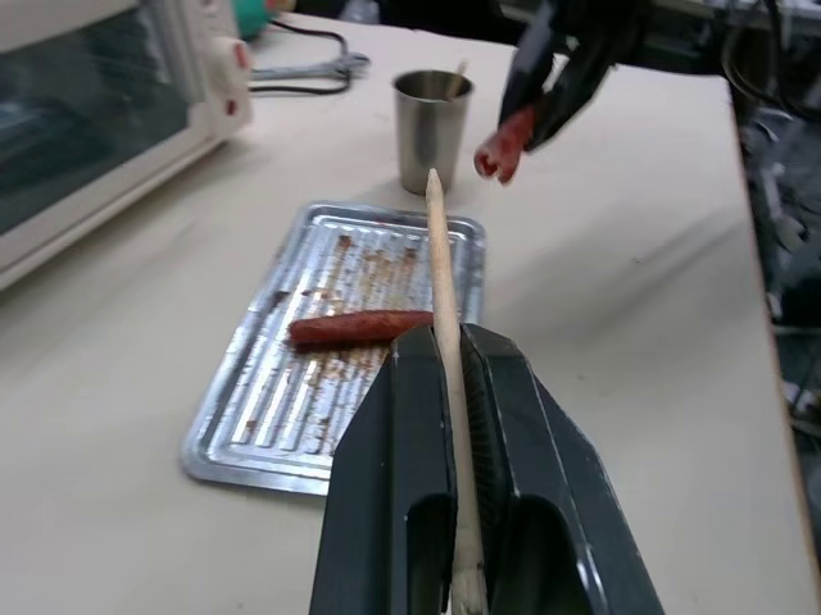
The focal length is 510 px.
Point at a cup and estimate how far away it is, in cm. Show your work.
Location: (434, 127)
Edge pixels: (397, 131), (463, 127)
Apparent size = √((463 - 397)² + (131 - 127)²) = 66 px
True size ≈ 5.1 cm
Depth = focal length · true size / apparent size = 510 · 5.1 / 66 = 39.4 cm
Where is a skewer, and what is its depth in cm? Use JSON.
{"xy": [441, 320], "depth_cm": 10.0}
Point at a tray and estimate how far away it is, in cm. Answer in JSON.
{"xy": [258, 422], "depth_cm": 25.3}
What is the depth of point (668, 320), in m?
0.324
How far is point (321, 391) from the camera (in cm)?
26.8
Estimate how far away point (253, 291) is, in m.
0.331
